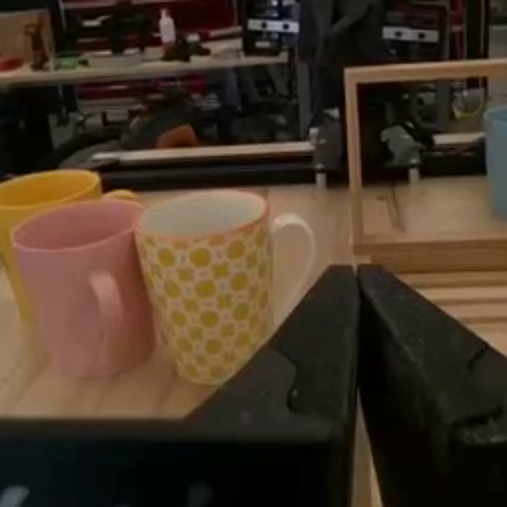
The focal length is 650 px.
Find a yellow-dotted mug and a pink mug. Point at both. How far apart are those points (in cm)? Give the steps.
Yellow-dotted mug: pixel (228, 300), depth ≈ 38.6 cm
Pink mug: pixel (82, 282), depth ≈ 39.4 cm
Offset across the image ≈ 9.1 cm
Depth offset = 39.4 - 38.6 = 0.8 cm
Straight-line distance = √(offset across the image² + depth offset²) = √(9.1² + 0.8²) = 9.1 cm
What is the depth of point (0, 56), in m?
3.472
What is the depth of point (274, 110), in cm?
327.3
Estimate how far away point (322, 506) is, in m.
0.037
